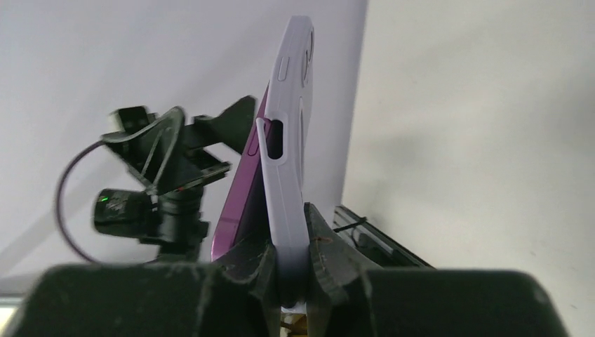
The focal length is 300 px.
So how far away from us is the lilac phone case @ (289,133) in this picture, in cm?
11.3
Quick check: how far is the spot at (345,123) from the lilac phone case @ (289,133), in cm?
74.3
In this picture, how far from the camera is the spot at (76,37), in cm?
70.6
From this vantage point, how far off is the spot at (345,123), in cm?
83.4
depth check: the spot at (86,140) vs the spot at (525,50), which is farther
spot at (86,140)
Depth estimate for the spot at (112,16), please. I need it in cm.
71.1
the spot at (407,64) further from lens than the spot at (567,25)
yes
